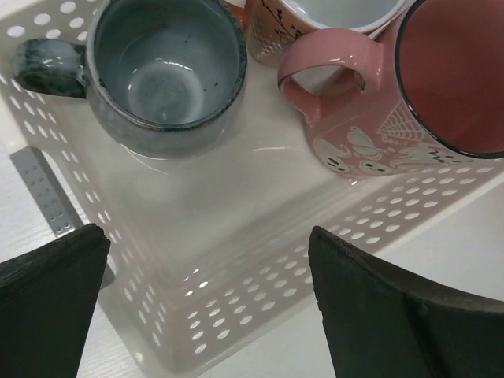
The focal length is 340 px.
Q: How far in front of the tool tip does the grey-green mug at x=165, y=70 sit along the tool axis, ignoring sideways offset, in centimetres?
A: 14.3 centimetres.
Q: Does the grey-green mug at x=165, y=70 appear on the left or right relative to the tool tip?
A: Left.
